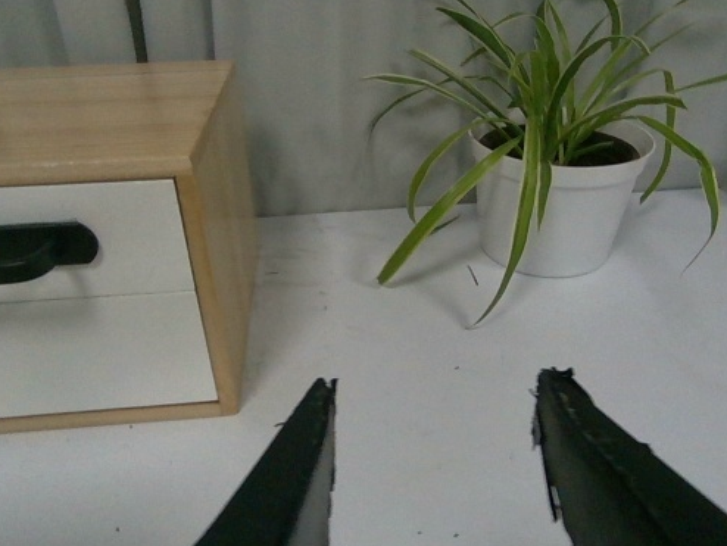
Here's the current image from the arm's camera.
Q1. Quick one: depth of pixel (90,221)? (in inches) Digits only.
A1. 13.9

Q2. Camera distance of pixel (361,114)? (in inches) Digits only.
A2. 26.4

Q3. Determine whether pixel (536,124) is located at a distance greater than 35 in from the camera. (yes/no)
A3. no

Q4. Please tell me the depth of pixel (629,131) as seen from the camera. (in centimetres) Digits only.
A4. 60.4

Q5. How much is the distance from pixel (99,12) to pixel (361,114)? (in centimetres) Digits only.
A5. 28.8

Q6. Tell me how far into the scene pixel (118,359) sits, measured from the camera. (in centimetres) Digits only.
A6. 41.5

